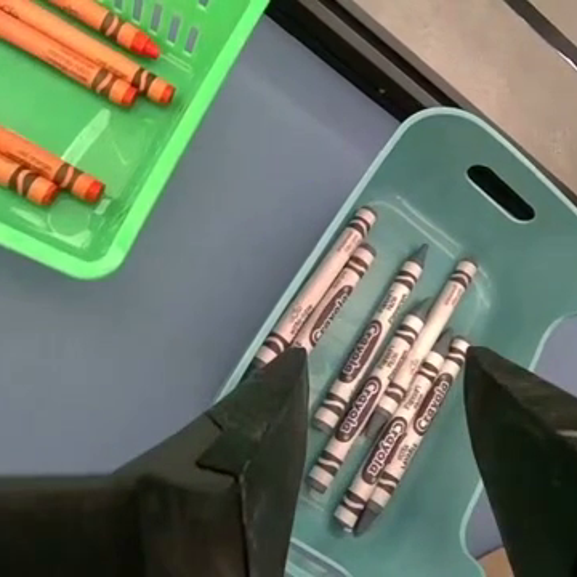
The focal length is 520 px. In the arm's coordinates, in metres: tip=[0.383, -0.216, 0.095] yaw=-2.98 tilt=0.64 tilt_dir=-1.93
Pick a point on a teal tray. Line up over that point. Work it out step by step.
Teal tray: at (476, 294)
Spot straight below the gripper: (277, 381)
Offset right in the image ~ 0.091 m
Offset up in the image ~ 0.039 m
Image right, in the arm's axes = (cos(yaw), sin(yaw)) = (cos(-2.98), sin(-2.98)) = (-0.987, -0.161)
Image up, in the arm's axes = (-sin(yaw), cos(yaw)) = (0.161, -0.987)
Move = offset right * image right + offset up * image up = 0.091 * (-0.987, -0.161) + 0.039 * (0.161, -0.987) = (-0.084, -0.053) m
Target = tip + move = (0.383, -0.216) + (-0.084, -0.053) = (0.299, -0.269) m
Distance to move = sqrt((-0.084)**2 + (-0.053)**2) = 0.099 m
Lined up to begin with (within 0.02 m)? 0.099 >= 0.02, so no
